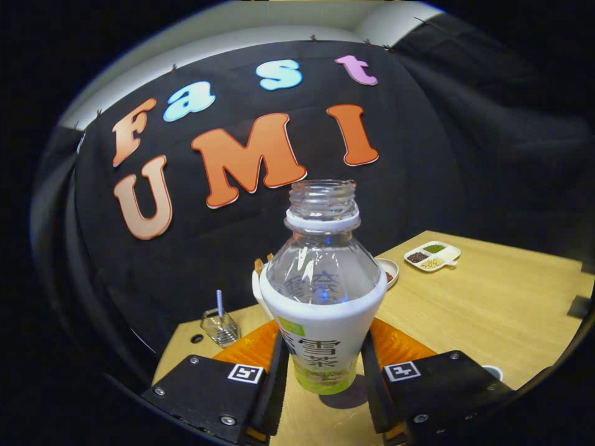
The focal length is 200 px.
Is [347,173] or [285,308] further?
[347,173]

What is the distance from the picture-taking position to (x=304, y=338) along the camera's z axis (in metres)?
0.082

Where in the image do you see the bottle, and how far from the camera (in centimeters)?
(323, 291), 7.4 centimeters

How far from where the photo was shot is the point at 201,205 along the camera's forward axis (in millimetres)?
653

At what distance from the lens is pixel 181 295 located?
2.155 feet

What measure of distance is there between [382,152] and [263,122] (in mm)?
506

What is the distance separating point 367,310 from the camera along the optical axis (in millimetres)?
73

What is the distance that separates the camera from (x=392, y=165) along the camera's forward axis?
0.776m

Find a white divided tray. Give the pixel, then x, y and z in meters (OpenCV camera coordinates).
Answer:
(434,254), at (0.419, 0.111, 0.520)

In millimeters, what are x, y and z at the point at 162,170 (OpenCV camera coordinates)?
(-519, -231, 620)

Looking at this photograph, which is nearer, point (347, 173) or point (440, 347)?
point (440, 347)

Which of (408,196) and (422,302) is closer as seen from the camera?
(422,302)

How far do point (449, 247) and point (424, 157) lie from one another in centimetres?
55.9

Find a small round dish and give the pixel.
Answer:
(389, 270)

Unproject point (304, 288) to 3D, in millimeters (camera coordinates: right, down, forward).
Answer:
(2, 30, 76)

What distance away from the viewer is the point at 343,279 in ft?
0.250

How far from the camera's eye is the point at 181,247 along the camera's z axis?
0.649m

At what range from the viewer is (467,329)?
0.227 meters

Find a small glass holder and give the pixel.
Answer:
(220, 327)

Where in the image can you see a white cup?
[493,370]

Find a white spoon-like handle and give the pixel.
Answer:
(258, 291)

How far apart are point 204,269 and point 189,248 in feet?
0.337

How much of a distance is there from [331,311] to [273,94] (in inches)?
35.41
